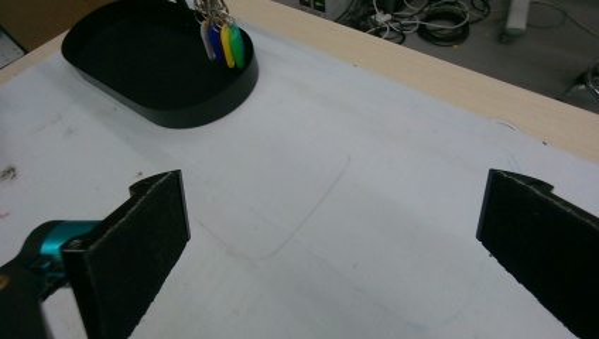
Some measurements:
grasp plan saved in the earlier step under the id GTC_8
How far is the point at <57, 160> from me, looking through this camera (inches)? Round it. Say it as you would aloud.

thirteen inches

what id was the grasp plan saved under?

the grasp plan was saved under GTC_8.

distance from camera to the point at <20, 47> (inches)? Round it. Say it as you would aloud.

sixty inches

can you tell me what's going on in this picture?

a gripper's two black jaws are open over a white-covered table, with a black tray and some colourful tags near the top left and cables in the background.

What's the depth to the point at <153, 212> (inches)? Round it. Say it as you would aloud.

three inches

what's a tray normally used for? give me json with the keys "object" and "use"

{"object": "tray", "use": "holding or carrying small items"}

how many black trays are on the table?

just one

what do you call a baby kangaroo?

a joey

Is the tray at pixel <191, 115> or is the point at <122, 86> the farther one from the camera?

the point at <122, 86>

